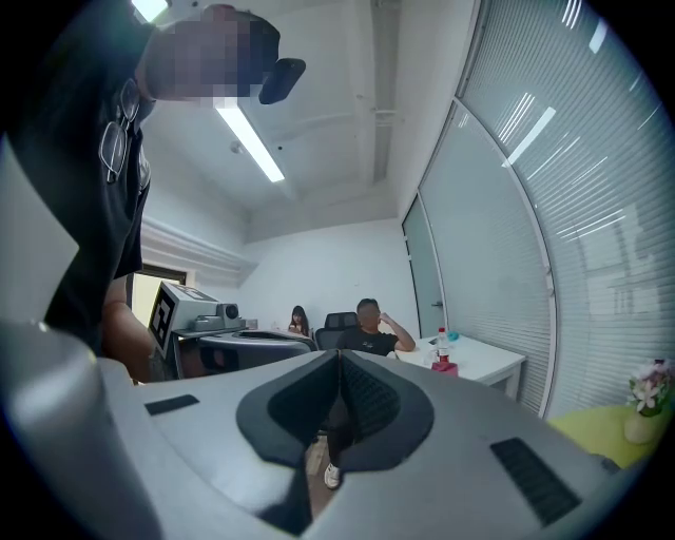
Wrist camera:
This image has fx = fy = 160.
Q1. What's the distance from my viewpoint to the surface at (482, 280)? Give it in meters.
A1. It's 0.872 meters away.

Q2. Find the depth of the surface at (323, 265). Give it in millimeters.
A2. It's 2735 millimeters away.

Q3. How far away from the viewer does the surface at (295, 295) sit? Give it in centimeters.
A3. Roughly 270.2 centimeters.

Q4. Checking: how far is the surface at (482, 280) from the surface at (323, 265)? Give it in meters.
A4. That's roughly 2.258 meters.

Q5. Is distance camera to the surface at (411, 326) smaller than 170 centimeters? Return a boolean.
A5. False

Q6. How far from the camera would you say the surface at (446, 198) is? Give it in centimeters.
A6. I'd estimate 114.6 centimeters.

